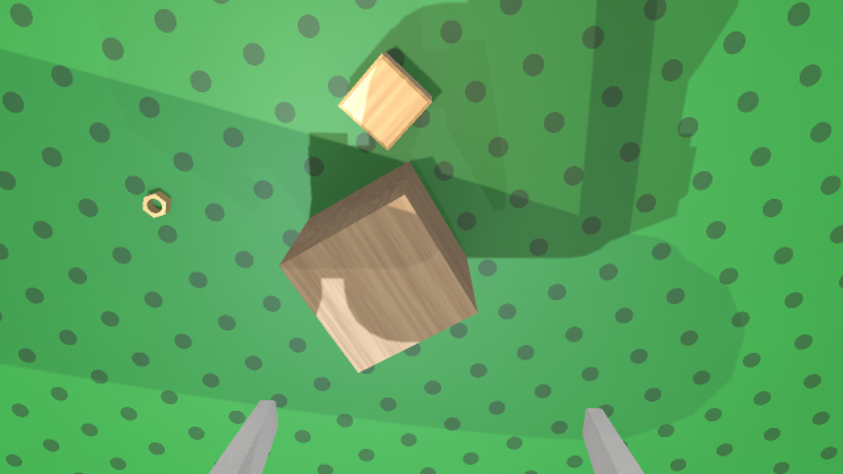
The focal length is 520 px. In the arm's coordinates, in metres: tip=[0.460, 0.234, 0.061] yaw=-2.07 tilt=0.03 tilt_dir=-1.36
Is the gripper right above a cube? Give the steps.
Cube: pixel (381, 269)
Going straight down, the gripper lands at: (427, 283)
Gap right in the image ≈ -0.017 m
Gap up in the image ≈ 0.031 m
Image right, in the arm's axes = (cos(yaw), sin(yaw)) = (cos(-2.07), sin(-2.07)) = (-0.479, -0.878)
Image up, in the arm's axes = (-sin(yaw), cos(yaw)) = (0.878, -0.479)
Move = gap right × image right + gap up × image up = -0.017 × (-0.479, -0.878) + 0.031 × (0.878, -0.479) = (0.035, 0.000) m
Target = tip + move = (0.460, 0.234) + (0.035, 0.000) = (0.495, 0.234) m
Distance to move = √(0.035² + 0.000²) = 0.035 m
Lined up (within 0.02 m)? 0.035 ≥ 0.02, so no
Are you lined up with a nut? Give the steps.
Nut: pixel (161, 199)
Going straight down, the gripper lands at: (427, 283)
Gap right in the image ≈ -0.115 m
Gap up in the image ≈ 0.041 m
Image right, in the arm's axes = (cos(yaw), sin(yaw)) = (cos(-2.07), sin(-2.07)) = (-0.479, -0.878)
Image up, in the arm's axes = (-sin(yaw), cos(yaw)) = (0.878, -0.479)
Move = gap right × image right + gap up × image up = -0.115 × (-0.479, -0.878) + 0.041 × (0.878, -0.479) = (0.091, 0.081) m
Target = tip + move = (0.460, 0.234) + (0.091, 0.081) = (0.551, 0.315) m
Distance to move = √(0.091² + 0.081²) = 0.122 m
Lined up (within 0.02 m)? 0.122 ≥ 0.02, so no
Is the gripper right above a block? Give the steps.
Block: pixel (386, 100)
Going straight down, the gripper lands at: (427, 283)
Gap right in the image ≈ -0.016 m
Gap up in the image ≈ 0.086 m
Image right, in the arm's axes = (cos(yaw), sin(yaw)) = (cos(-2.07), sin(-2.07)) = (-0.479, -0.878)
Image up, in the arm's axes = (-sin(yaw), cos(yaw)) = (0.878, -0.479)
Move = gap right × image right + gap up × image up = -0.016 × (-0.479, -0.878) + 0.086 × (0.878, -0.479) = (0.083, -0.027) m
Target = tip + move = (0.460, 0.234) + (0.083, -0.027) = (0.543, 0.207) m
Distance to move = √(0.083² + (-0.027)²) = 0.087 m
Lined up (within 0.02 m)? 0.087 ≥ 0.02, so no
